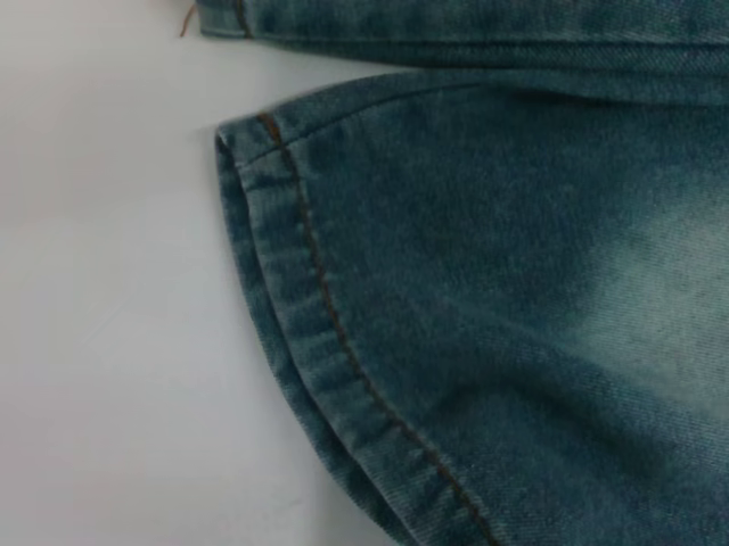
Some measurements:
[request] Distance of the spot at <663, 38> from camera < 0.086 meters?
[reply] No
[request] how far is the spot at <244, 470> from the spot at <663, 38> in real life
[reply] 157 millimeters or so.
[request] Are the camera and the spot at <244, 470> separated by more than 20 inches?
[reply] No
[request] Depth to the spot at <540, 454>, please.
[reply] The depth is 184 millimeters.
